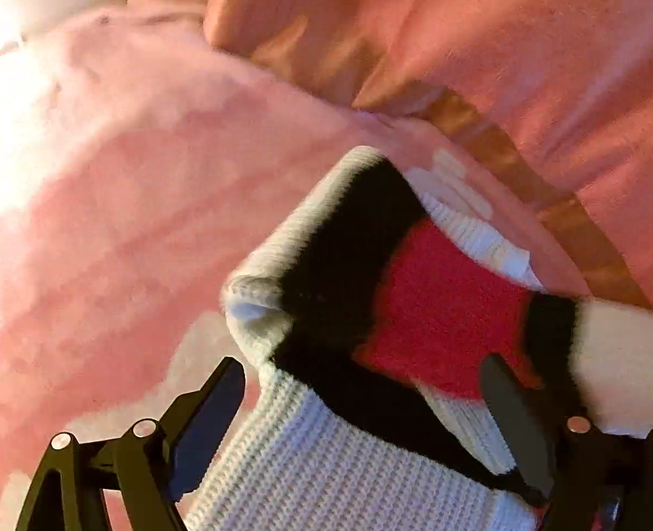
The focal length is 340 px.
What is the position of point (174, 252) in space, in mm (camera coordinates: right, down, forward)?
(-92, -8, 190)

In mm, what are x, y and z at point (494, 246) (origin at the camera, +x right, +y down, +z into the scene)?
(151, -17, 276)

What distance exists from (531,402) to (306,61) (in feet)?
1.040

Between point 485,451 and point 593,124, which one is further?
point 593,124

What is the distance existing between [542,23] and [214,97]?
0.871 feet

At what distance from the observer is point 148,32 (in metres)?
0.263

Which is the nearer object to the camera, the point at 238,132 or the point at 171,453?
the point at 171,453

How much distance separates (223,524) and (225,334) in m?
0.103

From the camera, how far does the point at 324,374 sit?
17.1 cm

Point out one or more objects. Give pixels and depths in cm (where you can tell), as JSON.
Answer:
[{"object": "small knitted sweater", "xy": [437, 325]}, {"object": "pink patterned bedspread", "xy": [89, 249], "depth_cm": 16.8}, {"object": "orange-pink blanket", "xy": [552, 47], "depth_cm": 16.7}]

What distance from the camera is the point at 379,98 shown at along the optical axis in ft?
0.963

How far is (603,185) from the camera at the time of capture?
0.780ft

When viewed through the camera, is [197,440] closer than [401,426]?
Yes

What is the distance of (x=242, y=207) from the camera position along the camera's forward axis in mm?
221

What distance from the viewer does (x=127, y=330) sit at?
15.9cm

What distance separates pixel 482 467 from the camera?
17.3 centimetres

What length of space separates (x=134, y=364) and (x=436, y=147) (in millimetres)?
326

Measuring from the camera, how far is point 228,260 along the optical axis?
201 mm
